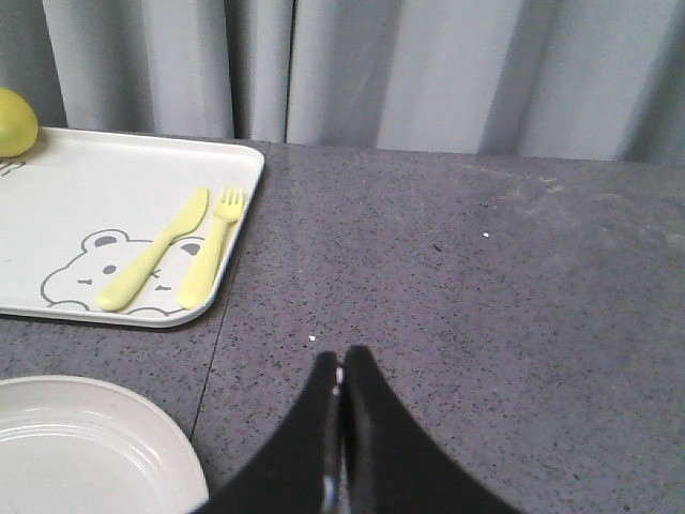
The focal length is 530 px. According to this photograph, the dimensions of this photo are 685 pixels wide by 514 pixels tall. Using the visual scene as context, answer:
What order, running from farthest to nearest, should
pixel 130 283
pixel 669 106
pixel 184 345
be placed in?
1. pixel 669 106
2. pixel 130 283
3. pixel 184 345

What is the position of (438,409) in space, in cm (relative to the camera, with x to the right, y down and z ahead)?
(6.1, 10.2, 32.7)

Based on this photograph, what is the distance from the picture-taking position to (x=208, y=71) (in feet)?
1.86

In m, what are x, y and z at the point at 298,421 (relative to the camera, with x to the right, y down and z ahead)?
(-0.007, 0.028, 0.083)

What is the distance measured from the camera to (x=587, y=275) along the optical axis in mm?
448

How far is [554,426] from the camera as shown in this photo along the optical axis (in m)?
0.32

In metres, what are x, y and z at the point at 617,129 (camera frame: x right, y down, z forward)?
(0.324, -0.135, 0.621)

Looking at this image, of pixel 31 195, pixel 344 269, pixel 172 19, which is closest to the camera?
pixel 344 269

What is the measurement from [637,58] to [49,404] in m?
0.63

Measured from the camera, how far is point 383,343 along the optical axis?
0.37 meters

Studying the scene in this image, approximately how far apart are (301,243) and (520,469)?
9.52 inches

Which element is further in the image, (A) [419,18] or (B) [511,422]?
(A) [419,18]

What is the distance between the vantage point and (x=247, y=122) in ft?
2.03

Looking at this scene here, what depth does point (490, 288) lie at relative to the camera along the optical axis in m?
0.42

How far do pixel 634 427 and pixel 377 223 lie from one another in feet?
0.84

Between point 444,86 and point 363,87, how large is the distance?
0.09 m

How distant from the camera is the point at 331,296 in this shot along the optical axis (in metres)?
0.40

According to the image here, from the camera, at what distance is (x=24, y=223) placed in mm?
444

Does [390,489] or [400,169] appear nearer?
[390,489]

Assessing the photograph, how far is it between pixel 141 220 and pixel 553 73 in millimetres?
472

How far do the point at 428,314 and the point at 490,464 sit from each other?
120mm

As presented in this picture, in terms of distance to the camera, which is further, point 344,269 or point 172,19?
point 172,19

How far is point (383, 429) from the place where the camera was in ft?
0.26
